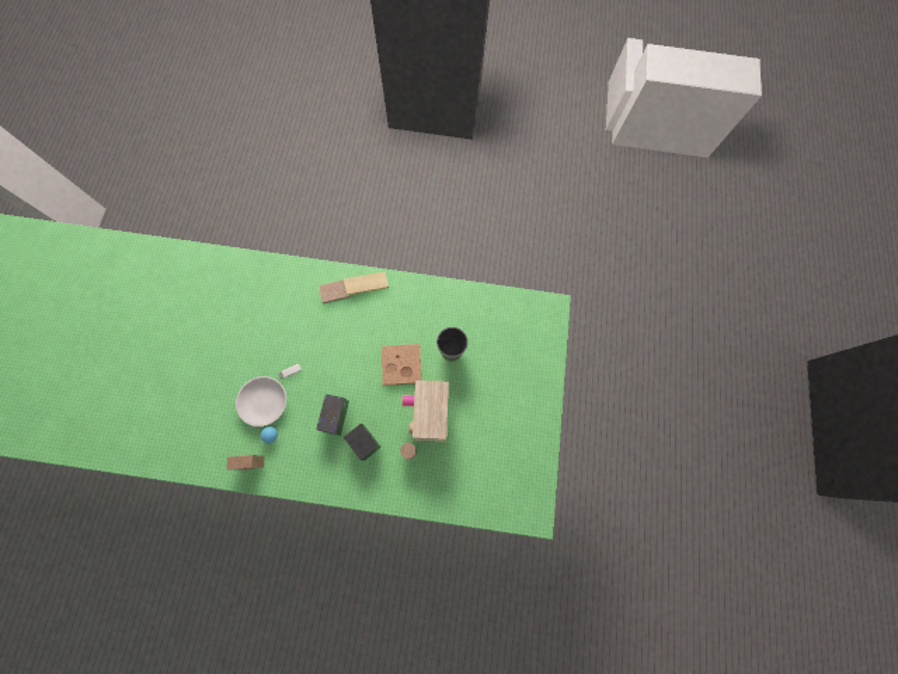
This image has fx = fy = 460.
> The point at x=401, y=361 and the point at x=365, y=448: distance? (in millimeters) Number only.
212
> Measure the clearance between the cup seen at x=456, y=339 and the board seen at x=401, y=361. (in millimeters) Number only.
47
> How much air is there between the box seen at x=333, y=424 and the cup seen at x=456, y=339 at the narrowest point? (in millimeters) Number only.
227
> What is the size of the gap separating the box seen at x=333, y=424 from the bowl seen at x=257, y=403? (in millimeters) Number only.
88
